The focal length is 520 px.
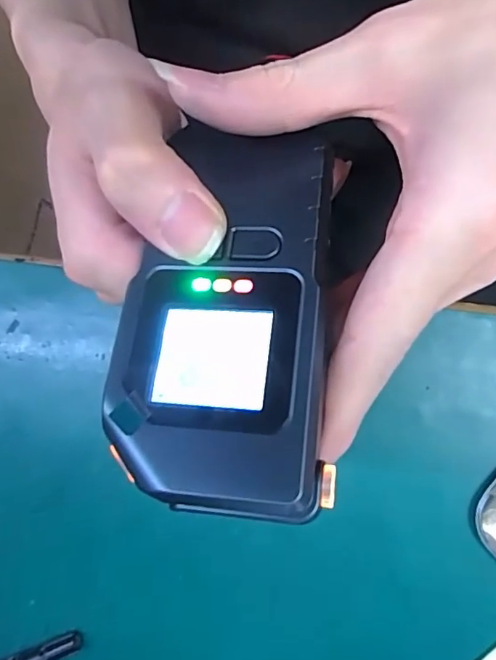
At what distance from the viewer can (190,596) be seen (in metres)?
0.231

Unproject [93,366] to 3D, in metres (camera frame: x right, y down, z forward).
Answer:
(-0.069, 0.016, 0.241)

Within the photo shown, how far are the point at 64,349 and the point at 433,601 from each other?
0.193m

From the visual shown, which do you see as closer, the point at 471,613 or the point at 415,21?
the point at 415,21

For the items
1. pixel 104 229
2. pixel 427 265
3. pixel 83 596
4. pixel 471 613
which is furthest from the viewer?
pixel 83 596

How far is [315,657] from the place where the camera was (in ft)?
0.730

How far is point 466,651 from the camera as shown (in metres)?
0.209

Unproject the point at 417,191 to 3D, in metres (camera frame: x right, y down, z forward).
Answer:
(0.041, -0.034, 0.125)

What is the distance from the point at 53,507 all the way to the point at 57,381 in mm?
55

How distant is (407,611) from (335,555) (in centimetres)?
3.6

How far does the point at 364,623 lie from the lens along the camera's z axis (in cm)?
22.1

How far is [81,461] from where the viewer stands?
24.1cm

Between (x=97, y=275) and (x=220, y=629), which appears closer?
(x=97, y=275)

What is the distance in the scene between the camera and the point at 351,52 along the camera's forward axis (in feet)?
0.459

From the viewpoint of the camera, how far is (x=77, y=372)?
0.796ft

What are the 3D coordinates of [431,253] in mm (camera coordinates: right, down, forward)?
(45, -19, 124)

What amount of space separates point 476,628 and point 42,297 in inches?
9.18

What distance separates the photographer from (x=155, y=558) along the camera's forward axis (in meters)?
0.234

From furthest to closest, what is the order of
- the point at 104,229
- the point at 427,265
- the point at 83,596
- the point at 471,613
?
the point at 83,596 → the point at 471,613 → the point at 104,229 → the point at 427,265

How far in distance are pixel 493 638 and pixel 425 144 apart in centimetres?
19.5

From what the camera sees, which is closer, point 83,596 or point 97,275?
point 97,275

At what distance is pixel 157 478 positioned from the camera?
13.2 cm

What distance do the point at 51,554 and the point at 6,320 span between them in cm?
10.7
